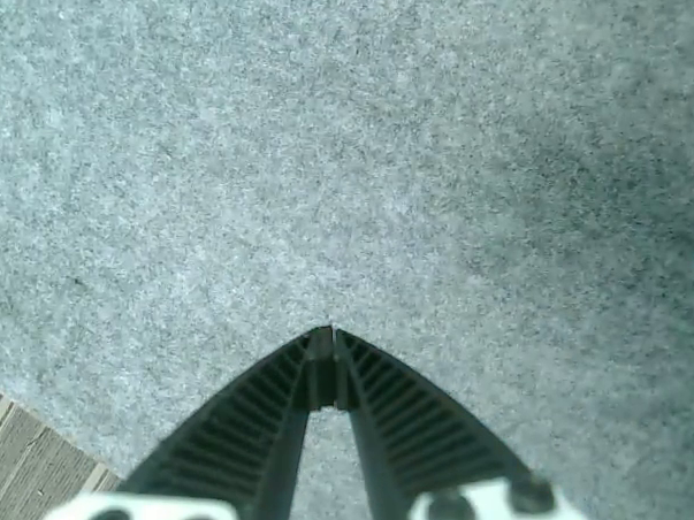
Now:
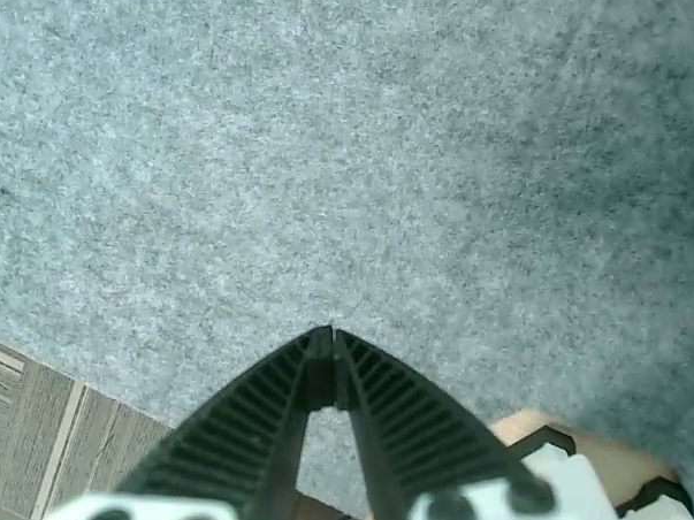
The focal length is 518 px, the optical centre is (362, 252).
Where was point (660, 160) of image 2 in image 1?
[692, 392]
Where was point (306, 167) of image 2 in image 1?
[382, 327]
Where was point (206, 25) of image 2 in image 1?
[318, 184]
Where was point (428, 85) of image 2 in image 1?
[510, 284]
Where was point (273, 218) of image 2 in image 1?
hidden
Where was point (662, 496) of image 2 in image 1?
out of view
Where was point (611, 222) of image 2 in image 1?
[641, 434]
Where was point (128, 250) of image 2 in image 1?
[192, 362]
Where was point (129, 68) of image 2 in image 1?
[234, 202]
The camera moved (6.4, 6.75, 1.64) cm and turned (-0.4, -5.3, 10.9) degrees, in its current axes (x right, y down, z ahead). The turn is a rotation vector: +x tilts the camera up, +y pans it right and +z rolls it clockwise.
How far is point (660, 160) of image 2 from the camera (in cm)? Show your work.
Match in image 1: (692, 392)
Lens distortion: small
Without the rotation = (692, 392) rotated by (0.4, 5.3, -10.9) degrees = (785, 324)
Shift in y = 324 - 160 = 164 px
Pixels from centre = 324 - 252 = 72 px
Depth = (focal length * move down - pixels from centre * move ahead) / shift = (518 * 6.75 - 72 * 1.64) / 164 = (3496.5 - 118.08) / 164 = 3378.42 / 164 = 20.6 cm
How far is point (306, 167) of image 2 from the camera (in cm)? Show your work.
Match in image 1: (382, 327)
Lens distortion: small
Without the rotation = (382, 327) rotated by (0.4, 5.3, -10.9) degrees = (444, 314)
Shift in y = 314 - 167 = 147 px
Pixels from centre = 314 - 252 = 62 px
Depth = (focal length * move down - pixels from centre * move ahead) / shift = (518 * 6.75 - 62 * 1.64) / 147 = (3496.5 - 101.68) / 147 = 3394.82 / 147 = 23.1 cm
